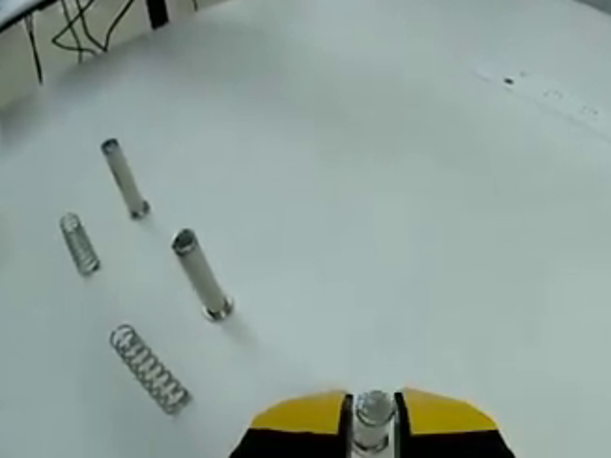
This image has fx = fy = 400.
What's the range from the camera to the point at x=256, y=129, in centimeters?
Close to 31.1 cm.
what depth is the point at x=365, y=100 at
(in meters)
Depth: 0.332 m.
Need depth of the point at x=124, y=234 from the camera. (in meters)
Close to 0.245 m.
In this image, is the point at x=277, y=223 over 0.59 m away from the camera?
No
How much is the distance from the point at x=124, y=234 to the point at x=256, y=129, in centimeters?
The distance is about 13.4 cm.
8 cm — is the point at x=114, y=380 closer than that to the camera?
No
